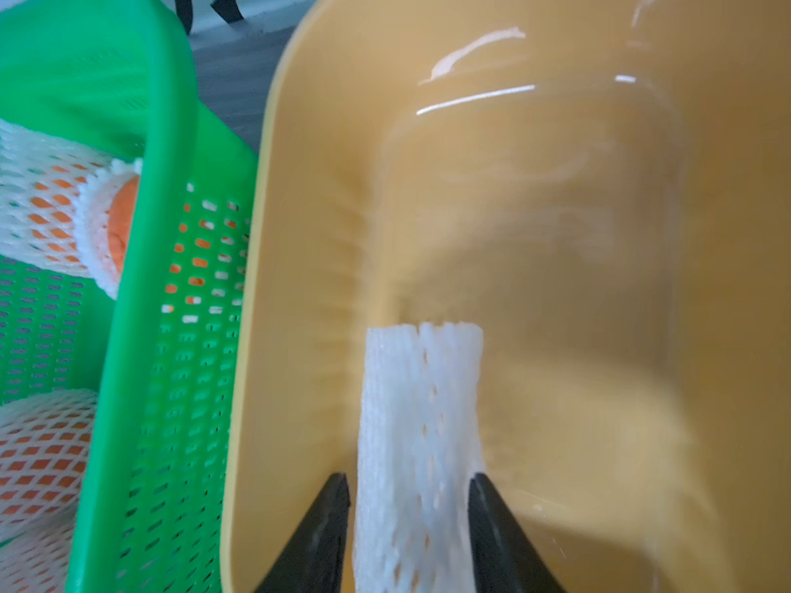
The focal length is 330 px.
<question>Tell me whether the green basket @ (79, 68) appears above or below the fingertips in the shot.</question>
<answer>Above.</answer>
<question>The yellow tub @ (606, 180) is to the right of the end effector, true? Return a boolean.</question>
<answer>True</answer>
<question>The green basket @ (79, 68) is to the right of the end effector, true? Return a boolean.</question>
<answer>False</answer>
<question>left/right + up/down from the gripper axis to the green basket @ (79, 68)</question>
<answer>15.7 cm left, then 10.9 cm up.</answer>
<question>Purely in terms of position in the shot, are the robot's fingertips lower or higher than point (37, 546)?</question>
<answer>Higher.</answer>
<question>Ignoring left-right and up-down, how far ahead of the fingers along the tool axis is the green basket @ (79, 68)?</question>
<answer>About 12.0 cm.</answer>
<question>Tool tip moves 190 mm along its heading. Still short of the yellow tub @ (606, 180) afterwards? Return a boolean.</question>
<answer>False</answer>
